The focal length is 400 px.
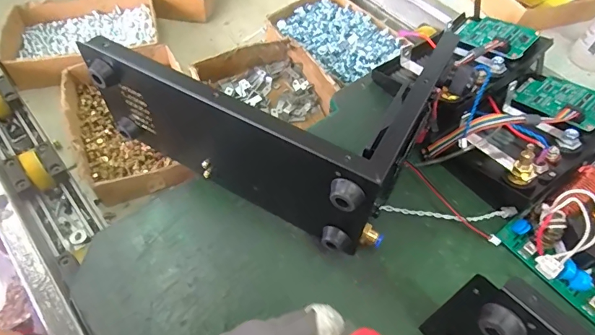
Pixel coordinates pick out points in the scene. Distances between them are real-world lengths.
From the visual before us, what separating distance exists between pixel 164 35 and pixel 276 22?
0.199 metres

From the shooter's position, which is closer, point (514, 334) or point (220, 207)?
point (514, 334)

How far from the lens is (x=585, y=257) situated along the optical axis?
36.0 centimetres

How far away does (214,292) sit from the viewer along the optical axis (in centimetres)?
35.2

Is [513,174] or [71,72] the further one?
[71,72]

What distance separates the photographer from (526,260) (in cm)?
37.8

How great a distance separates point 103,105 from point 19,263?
254mm

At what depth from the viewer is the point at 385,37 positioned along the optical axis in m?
0.621

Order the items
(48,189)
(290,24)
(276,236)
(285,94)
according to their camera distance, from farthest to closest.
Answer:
(290,24) > (285,94) > (48,189) > (276,236)

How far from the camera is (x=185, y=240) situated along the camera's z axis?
37.9 cm

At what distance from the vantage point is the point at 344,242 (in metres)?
0.349

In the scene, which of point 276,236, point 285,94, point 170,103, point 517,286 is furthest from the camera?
point 285,94

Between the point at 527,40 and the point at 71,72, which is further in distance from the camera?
the point at 71,72

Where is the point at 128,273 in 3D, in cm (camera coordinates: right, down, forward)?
(-15.0, 9.5, 35.7)

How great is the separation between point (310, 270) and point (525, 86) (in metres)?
0.353

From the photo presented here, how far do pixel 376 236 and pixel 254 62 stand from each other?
35.9 cm

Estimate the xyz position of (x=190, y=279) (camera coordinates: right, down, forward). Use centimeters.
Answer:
(-9.5, 9.9, 35.7)

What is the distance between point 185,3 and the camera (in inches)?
26.10

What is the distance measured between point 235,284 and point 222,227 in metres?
0.057

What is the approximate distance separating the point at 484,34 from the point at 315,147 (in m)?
0.370

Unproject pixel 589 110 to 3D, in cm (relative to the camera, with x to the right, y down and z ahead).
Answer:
(31.6, -6.2, 43.4)

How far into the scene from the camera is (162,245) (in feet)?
1.227

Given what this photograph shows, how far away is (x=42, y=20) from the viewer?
664 millimetres
